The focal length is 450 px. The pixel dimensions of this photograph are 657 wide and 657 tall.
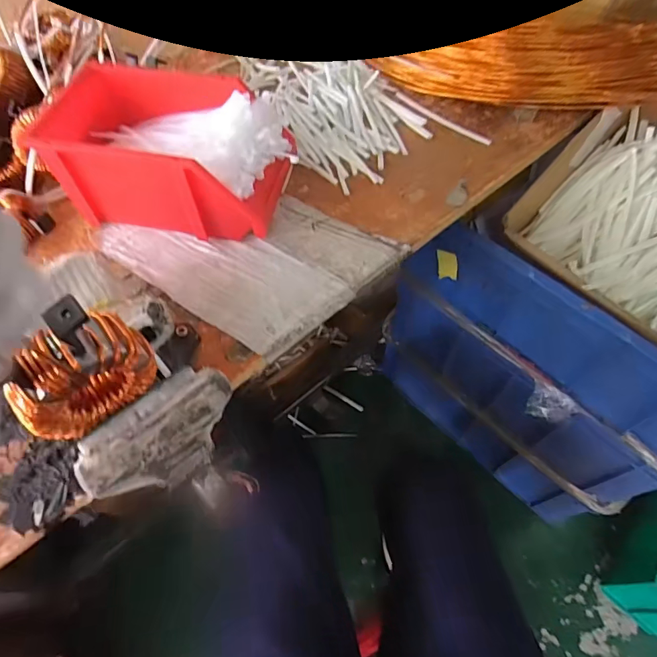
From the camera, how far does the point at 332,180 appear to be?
564 millimetres

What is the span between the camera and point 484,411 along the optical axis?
95.0 centimetres

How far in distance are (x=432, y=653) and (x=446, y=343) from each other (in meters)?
0.551

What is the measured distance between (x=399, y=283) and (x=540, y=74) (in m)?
0.392

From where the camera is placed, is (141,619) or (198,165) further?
(141,619)

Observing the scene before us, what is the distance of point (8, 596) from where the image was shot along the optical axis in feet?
2.703

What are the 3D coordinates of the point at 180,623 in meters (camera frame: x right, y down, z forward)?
(-0.320, 0.636, 0.970)

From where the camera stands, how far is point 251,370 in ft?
1.473

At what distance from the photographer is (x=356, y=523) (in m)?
1.094

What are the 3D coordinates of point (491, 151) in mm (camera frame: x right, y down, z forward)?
(209, -228, 578)

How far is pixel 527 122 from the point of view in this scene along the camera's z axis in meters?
0.599

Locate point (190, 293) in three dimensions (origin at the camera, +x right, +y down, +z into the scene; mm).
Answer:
(-149, -37, 485)

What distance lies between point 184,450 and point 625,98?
27.21 inches

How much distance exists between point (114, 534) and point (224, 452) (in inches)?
12.02

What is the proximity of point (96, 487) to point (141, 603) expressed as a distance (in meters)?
0.913

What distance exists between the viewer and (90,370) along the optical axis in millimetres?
249

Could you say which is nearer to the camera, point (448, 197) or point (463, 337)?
point (448, 197)

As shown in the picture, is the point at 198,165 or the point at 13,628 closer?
the point at 198,165

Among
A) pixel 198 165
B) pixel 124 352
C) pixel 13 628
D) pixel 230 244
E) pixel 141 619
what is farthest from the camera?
pixel 141 619

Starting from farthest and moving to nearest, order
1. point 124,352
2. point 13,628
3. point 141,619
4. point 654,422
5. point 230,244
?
point 141,619 → point 13,628 → point 654,422 → point 230,244 → point 124,352

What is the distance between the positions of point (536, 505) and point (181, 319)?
0.994m

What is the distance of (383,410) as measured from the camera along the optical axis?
1178 millimetres

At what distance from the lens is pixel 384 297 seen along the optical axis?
3.833 ft
